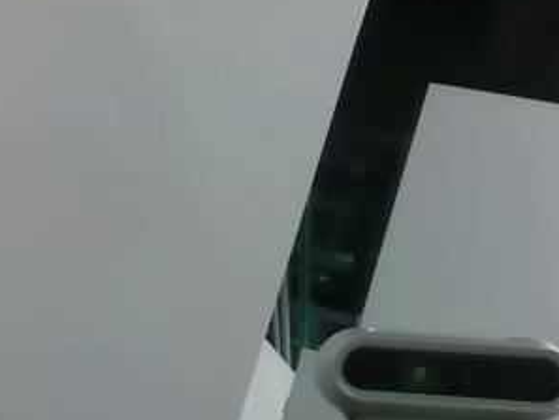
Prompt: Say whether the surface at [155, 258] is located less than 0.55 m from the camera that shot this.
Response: no

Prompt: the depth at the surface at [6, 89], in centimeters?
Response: Along the camera's viewing axis, the surface at [6, 89] is 93.1 cm out.

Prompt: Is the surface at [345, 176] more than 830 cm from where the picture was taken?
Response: no

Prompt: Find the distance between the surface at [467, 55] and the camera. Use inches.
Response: Relative to the camera, the surface at [467, 55] sits at a depth of 169.1 in.

